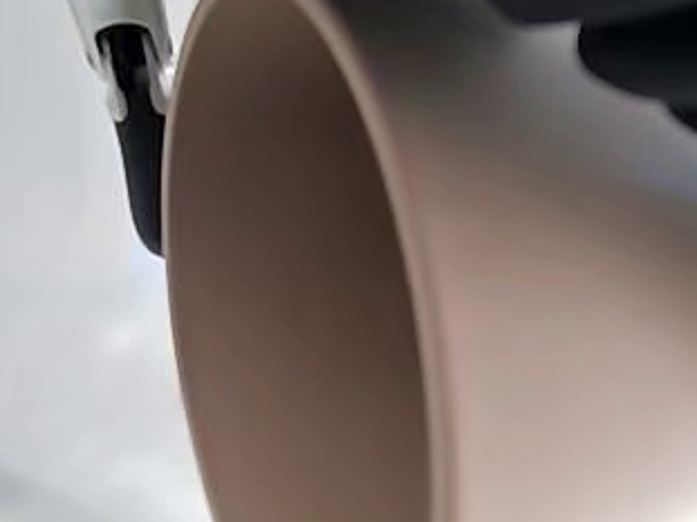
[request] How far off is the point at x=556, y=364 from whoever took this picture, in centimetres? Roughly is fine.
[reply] 7
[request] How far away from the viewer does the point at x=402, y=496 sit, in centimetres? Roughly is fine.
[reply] 13
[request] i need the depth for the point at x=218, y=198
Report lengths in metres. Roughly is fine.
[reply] 0.14
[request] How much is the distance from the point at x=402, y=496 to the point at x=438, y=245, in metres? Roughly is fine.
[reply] 0.08
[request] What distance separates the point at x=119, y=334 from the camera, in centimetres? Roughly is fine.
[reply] 73
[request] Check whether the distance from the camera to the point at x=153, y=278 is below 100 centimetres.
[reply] yes
